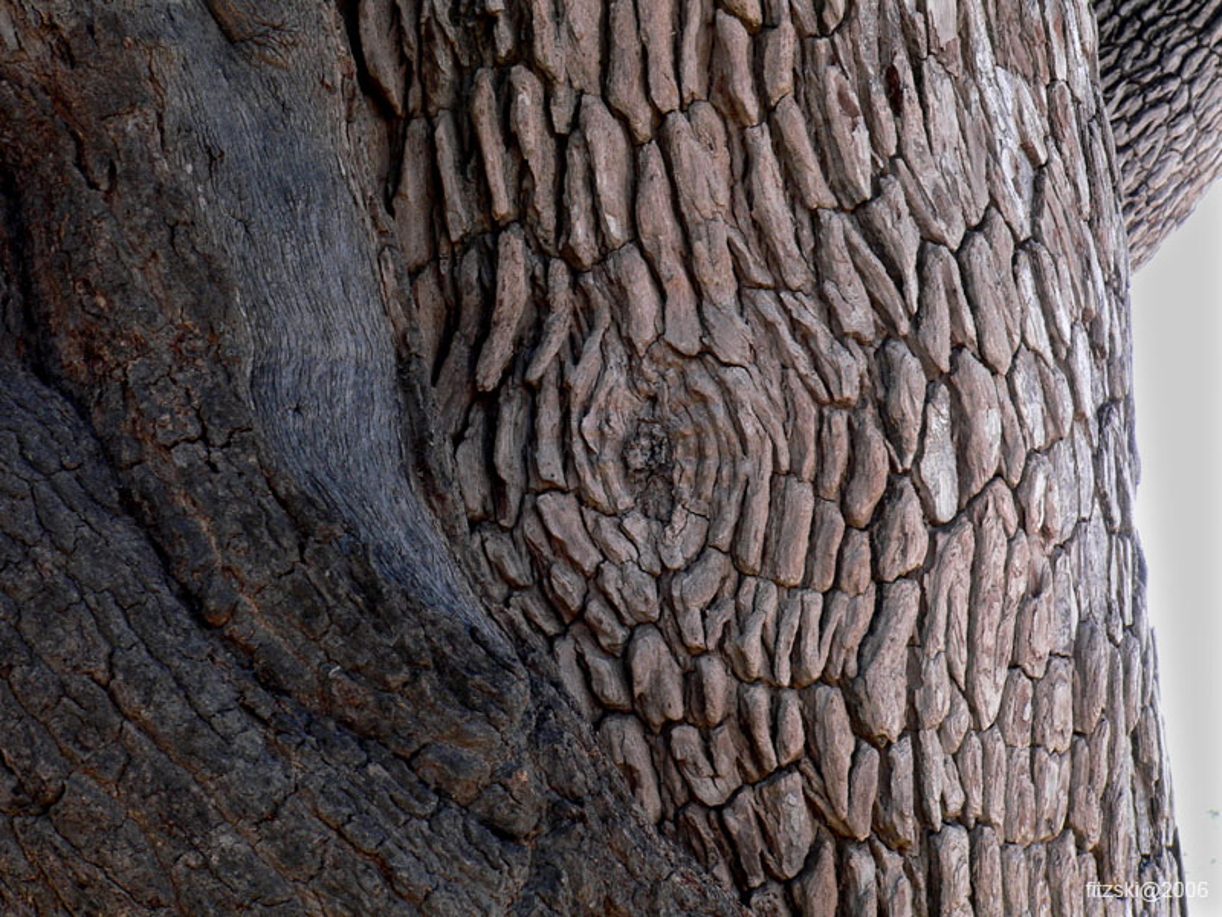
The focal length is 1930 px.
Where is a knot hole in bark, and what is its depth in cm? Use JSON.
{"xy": [651, 469], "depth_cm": 107.6}
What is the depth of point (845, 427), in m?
1.07
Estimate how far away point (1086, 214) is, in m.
1.17
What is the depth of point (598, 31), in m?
1.09
